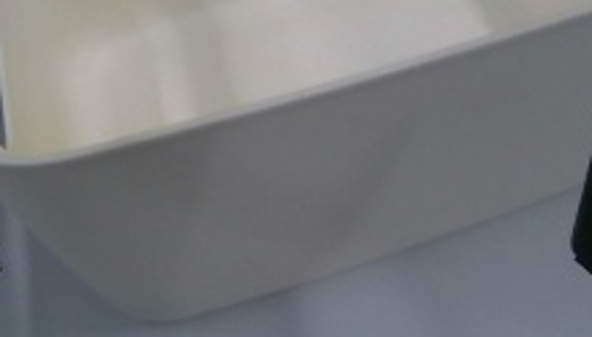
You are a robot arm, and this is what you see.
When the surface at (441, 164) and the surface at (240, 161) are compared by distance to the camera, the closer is the surface at (240, 161).
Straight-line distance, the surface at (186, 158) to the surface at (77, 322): 15 centimeters.
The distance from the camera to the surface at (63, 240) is 15 centimeters.
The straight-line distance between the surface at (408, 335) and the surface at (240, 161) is 14 centimeters.
